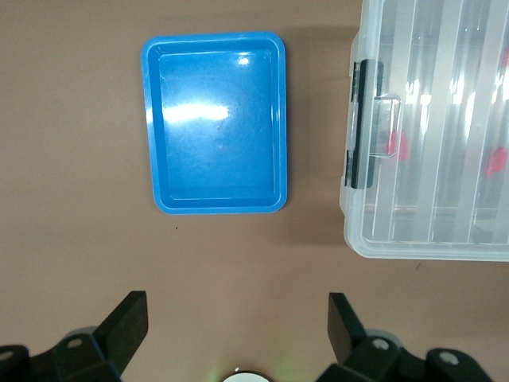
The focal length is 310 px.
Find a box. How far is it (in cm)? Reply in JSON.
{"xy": [429, 243], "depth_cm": 49.2}
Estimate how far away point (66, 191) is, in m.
0.64
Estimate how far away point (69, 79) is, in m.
0.60
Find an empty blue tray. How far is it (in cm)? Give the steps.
Pixel: (151, 127)
Opposite edges: (213, 34), (216, 213)
Size in pixels = √((216 - 213)² + (213 - 34)²) = 179 px
Physical size ≈ 32.9 cm
Depth = focal length × physical size / size in pixels = 310 × 32.9 / 179 = 57.0 cm
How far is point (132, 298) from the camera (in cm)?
14.1
